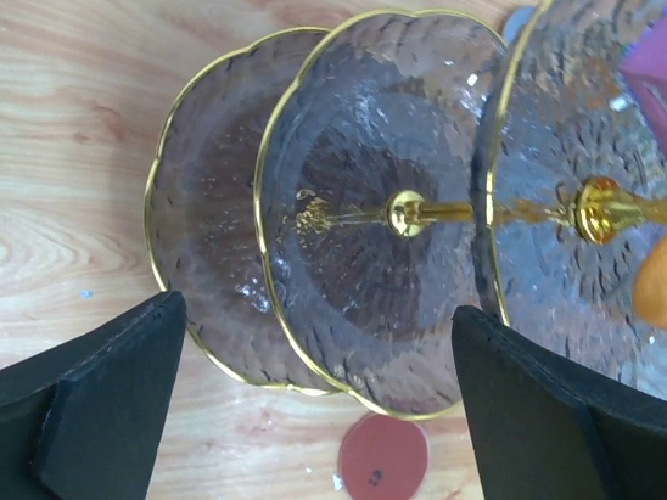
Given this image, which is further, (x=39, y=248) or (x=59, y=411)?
(x=39, y=248)

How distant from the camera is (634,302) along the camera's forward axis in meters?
0.161

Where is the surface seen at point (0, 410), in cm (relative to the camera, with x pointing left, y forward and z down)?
(4.2, 6.5, 2.0)

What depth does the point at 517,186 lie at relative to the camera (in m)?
0.147

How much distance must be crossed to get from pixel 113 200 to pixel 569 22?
26.8cm

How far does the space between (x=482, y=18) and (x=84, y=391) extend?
449 millimetres

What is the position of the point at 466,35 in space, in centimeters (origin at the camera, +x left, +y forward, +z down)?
(-6.4, 25.2, -10.3)

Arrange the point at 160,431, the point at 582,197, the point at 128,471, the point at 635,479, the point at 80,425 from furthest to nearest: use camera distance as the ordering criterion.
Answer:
1. the point at 582,197
2. the point at 160,431
3. the point at 128,471
4. the point at 80,425
5. the point at 635,479

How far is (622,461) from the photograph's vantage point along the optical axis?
0.065 meters

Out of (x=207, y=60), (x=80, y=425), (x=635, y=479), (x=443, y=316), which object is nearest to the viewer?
(x=635, y=479)

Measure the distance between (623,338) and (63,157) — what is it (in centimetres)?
29.9

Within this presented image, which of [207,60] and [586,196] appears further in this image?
[207,60]

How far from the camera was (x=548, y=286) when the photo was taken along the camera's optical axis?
6.01 inches

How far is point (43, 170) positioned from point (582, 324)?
0.292 metres

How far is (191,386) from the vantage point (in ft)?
1.145

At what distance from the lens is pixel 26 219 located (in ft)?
0.981

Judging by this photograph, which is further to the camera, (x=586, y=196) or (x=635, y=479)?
(x=586, y=196)

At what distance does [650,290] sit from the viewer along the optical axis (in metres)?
0.157

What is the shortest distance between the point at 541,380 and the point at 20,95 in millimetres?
317

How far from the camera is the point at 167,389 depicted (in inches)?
5.22

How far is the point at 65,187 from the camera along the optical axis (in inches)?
12.10

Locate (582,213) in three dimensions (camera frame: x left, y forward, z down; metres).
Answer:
(-0.072, 0.152, -0.011)

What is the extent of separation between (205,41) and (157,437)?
0.927 feet
